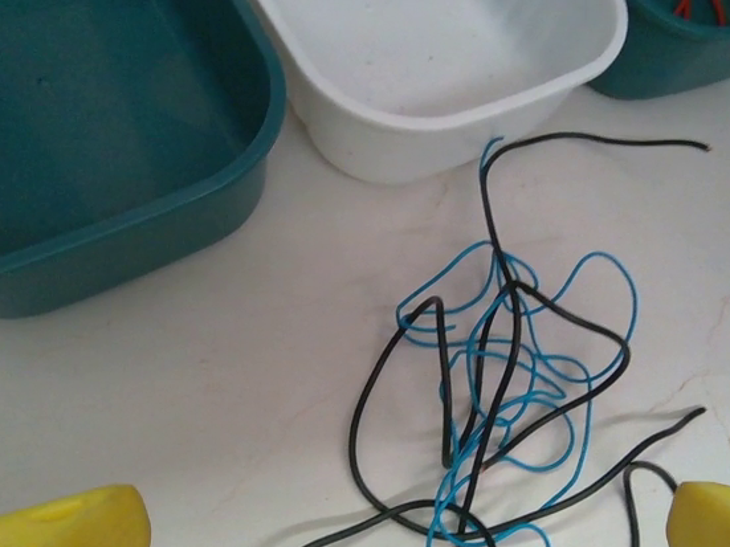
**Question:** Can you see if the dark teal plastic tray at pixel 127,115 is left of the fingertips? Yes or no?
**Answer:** Yes.

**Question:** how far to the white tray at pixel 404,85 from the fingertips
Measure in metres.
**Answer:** 0.247

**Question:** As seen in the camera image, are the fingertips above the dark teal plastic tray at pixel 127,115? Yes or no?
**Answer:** No.

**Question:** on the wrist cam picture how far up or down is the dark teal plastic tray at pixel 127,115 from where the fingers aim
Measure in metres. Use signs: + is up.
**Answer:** 0.052

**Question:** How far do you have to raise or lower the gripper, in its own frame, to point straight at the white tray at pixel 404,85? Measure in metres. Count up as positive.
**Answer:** 0.063

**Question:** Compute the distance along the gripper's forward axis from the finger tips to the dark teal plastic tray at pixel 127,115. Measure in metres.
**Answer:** 0.191

